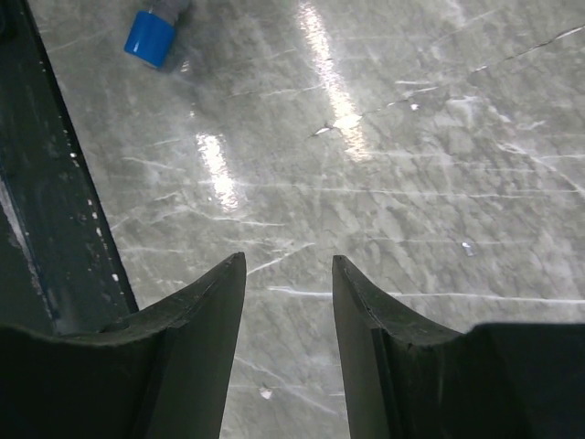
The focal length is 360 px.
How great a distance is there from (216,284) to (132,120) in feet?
0.756

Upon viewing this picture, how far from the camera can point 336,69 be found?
0.271 meters

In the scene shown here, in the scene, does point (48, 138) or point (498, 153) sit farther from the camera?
point (48, 138)

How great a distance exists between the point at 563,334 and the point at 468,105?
0.879ft

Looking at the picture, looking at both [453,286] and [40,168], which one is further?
[40,168]

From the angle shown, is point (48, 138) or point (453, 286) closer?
point (453, 286)

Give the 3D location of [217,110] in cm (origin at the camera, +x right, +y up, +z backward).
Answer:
(-6.4, 8.3, -27.9)

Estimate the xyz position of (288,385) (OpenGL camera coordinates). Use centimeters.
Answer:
(-0.8, -12.9, -27.4)

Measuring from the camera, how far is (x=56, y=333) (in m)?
0.286

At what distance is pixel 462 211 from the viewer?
26.4 centimetres

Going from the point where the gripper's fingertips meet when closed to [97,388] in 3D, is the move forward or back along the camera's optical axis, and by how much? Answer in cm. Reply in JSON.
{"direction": "back", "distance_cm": 9.9}

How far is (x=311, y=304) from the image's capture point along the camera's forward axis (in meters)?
0.273

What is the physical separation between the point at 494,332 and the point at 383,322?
47 millimetres

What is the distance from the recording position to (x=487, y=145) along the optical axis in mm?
262

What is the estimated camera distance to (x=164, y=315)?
84mm

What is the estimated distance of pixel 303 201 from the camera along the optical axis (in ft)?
0.897

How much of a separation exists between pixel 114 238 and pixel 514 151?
1.026ft

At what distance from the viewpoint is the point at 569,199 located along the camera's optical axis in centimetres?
25.8

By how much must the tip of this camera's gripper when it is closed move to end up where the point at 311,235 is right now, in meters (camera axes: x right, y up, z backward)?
(0.014, 0.005, -0.124)

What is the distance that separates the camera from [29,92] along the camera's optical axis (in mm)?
289

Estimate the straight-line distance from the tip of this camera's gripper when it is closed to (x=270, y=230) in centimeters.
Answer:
12.8

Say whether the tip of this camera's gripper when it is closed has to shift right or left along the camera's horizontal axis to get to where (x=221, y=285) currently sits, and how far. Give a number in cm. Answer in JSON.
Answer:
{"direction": "left", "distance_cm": 1.8}

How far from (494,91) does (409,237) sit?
124mm

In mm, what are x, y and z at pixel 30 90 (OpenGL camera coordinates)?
(-219, 104, -290)

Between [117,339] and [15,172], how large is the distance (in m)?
0.308
